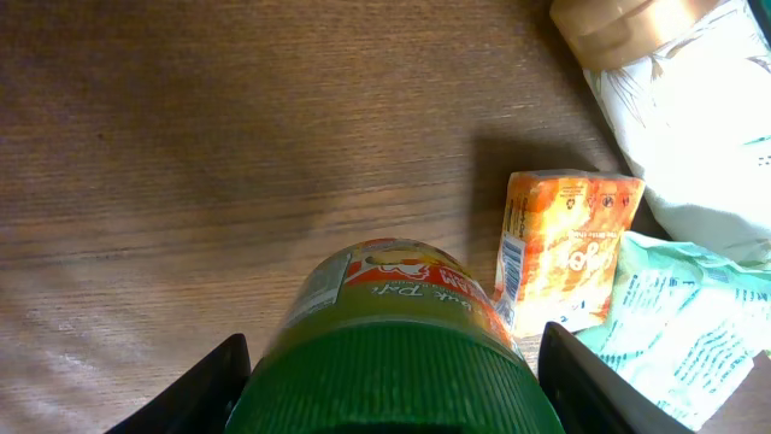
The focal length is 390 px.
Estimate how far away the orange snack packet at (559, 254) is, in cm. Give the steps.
Real span ≈ 4.9 cm
Opposite edges: (500, 246), (616, 263)
Span in the image = √((616 - 500)² + (263 - 246)²) = 117 px
Depth = focal length × real span / span in the image = 390 × 4.9 / 117 = 16.3 cm
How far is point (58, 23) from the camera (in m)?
0.147
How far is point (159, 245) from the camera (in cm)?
17.5
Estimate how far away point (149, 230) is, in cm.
17.3
